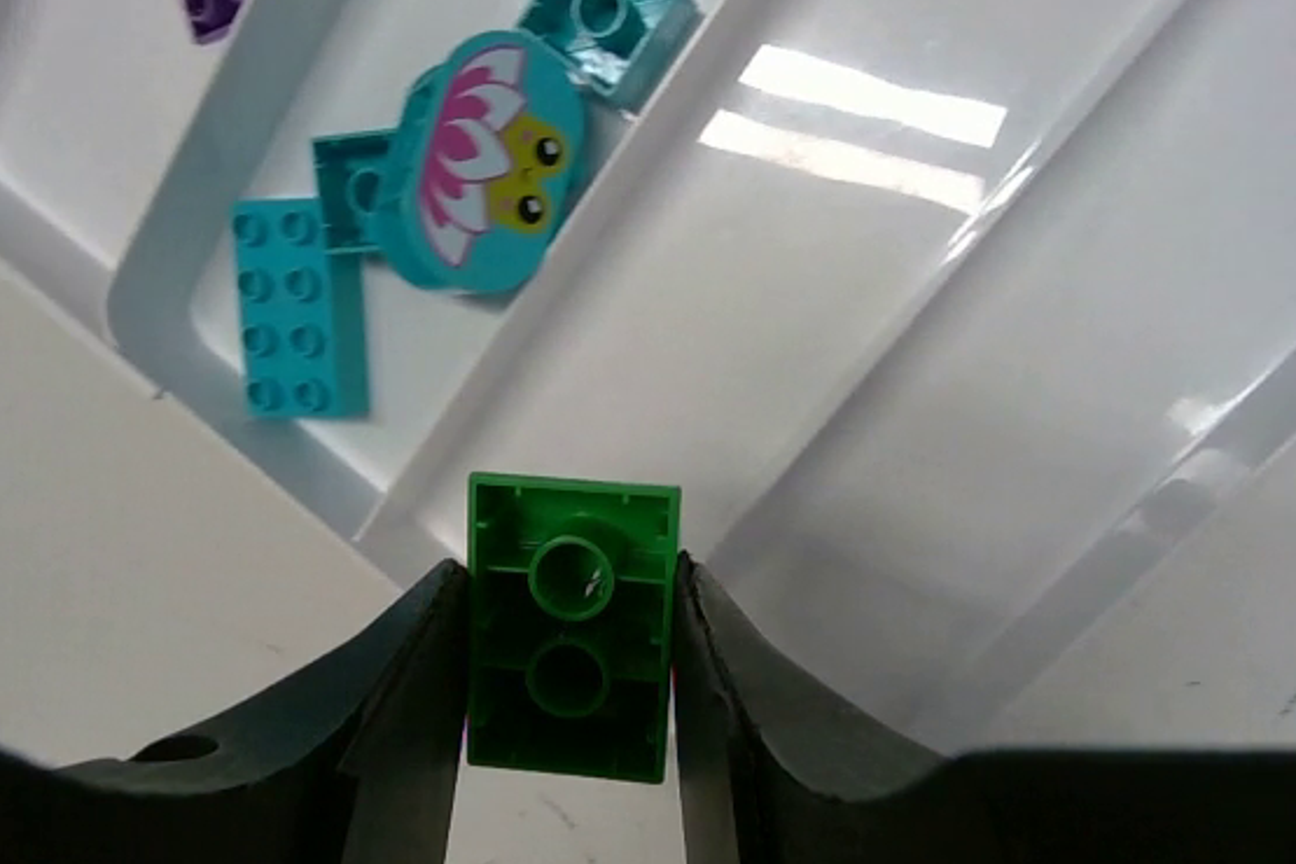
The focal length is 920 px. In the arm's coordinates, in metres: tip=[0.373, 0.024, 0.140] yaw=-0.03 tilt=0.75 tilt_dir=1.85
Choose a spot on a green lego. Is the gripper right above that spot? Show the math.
Green lego: at (573, 559)
Spot straight below the gripper: (573, 582)
Gap right in the picture ≈ 0.003 m
Gap up in the picture ≈ 0.006 m
Picture right, in the arm's axes = (cos(yaw), sin(yaw)) = (cos(-0.03), sin(-0.03)) = (1.000, -0.030)
Picture up, in the arm's axes = (-sin(yaw), cos(yaw)) = (0.030, 1.000)
Move = gap right * picture right + gap up * picture up = 0.003 * (1.000, -0.030) + 0.006 * (0.030, 1.000) = (0.003, 0.006) m
New position = tip + move = (0.373, 0.024) + (0.003, 0.006) = (0.376, 0.030) m
Length of the move = sqrt(0.003^2 + 0.006^2) = 0.007 m
Lined up (within 0.02 m)? 0.007 < 0.02, so yes
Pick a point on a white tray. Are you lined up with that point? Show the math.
White tray: at (956, 279)
Spot straight below the gripper: (573, 582)
Gap right in the picture ≈ 0.065 m
Gap up in the picture ≈ 0.054 m
Picture right, in the arm's axes = (cos(yaw), sin(yaw)) = (cos(-0.03), sin(-0.03)) = (1.000, -0.030)
Picture up, in the arm's axes = (-sin(yaw), cos(yaw)) = (0.030, 1.000)
Move = gap right * picture right + gap up * picture up = 0.065 * (1.000, -0.030) + 0.054 * (0.030, 1.000) = (0.067, 0.052) m
New position = tip + move = (0.373, 0.024) + (0.067, 0.052) = (0.440, 0.076) m
Length of the move = sqrt(0.067^2 + 0.052^2) = 0.085 m
Lined up (within 0.02 m)? 0.085 >= 0.02, so no
